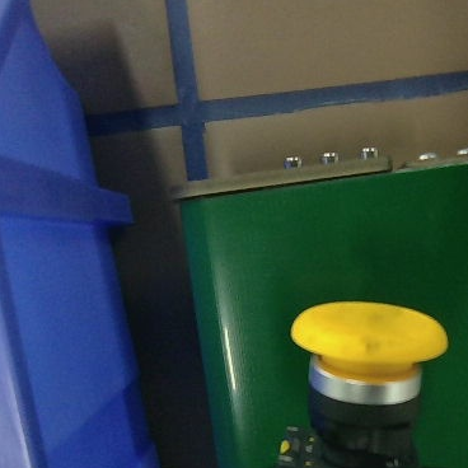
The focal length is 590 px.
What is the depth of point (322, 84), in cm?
27.9
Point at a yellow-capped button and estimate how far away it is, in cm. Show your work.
Pixel: (373, 342)
Edges: (291, 334), (445, 348)
Size in the image = sqrt((445 - 291)^2 + (348 - 334)^2) = 155 px
True size ≈ 4.3 cm
Distance from the camera = focal length * true size / size in the image = 590 * 4.3 / 155 = 16.4 cm
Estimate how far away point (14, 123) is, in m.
0.18
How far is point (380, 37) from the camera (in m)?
0.28
